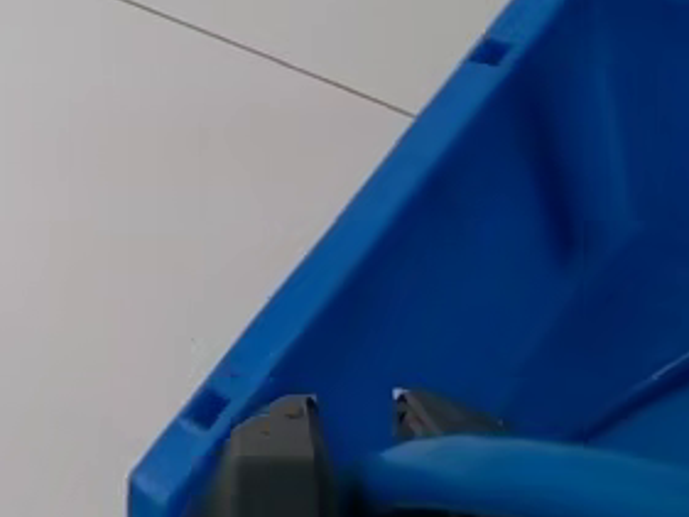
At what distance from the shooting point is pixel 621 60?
205 mm

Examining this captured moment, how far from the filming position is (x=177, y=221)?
32.0 cm

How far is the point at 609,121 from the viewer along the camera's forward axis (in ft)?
0.72

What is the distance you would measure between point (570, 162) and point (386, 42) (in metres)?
0.13

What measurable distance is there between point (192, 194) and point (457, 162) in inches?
6.07

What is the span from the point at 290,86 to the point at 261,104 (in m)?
0.01

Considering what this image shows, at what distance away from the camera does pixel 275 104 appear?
336 mm

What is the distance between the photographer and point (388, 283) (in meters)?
0.19

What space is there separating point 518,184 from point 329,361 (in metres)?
0.06

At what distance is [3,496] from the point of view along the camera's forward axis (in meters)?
0.28

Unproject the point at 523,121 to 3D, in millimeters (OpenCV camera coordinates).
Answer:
(35, -27, 199)

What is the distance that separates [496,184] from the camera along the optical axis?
0.20 m

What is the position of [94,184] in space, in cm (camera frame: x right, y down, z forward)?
(-9.1, -2.7, 34.9)

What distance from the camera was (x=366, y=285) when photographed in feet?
0.59

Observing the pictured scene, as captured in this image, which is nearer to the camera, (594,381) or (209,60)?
(594,381)

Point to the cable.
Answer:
(665, 515)
